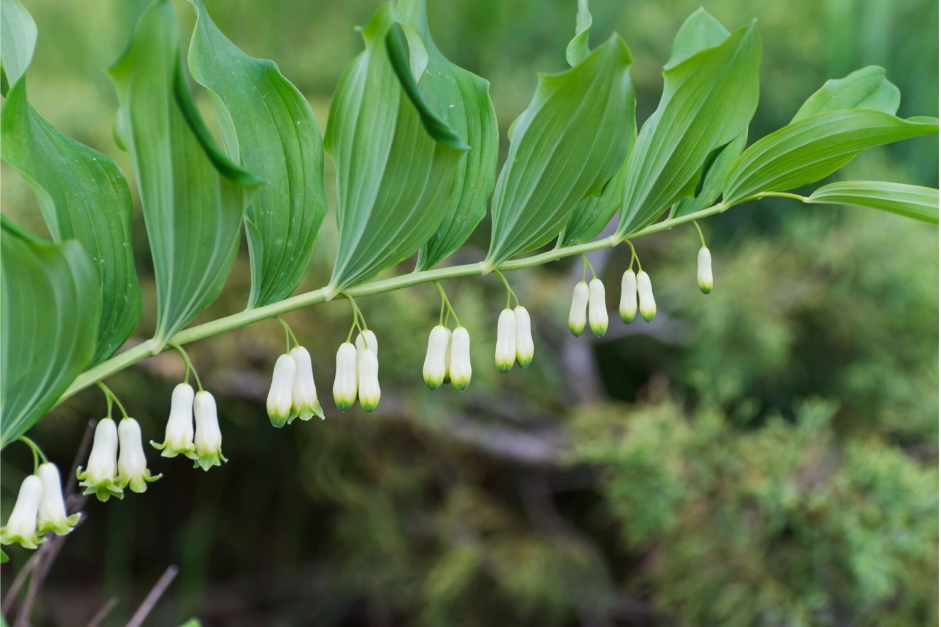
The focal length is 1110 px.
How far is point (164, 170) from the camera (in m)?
0.25
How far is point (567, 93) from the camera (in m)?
0.27
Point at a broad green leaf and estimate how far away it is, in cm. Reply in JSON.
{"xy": [562, 149], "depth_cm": 28.5}
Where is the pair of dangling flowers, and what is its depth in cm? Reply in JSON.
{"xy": [183, 421], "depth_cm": 27.9}
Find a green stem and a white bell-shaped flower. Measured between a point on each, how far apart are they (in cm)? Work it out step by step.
Green stem: at (361, 290), depth ≈ 29.7 cm
White bell-shaped flower: at (102, 463), depth ≈ 27.1 cm
Difference across the image ≈ 7.4 cm
Depth difference = 29.7 − 27.1 = 2.6 cm
Total distance = √(difference across the image² + depth difference²) = √(7.4² + 2.6²) = 7.8 cm
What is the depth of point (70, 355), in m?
0.25
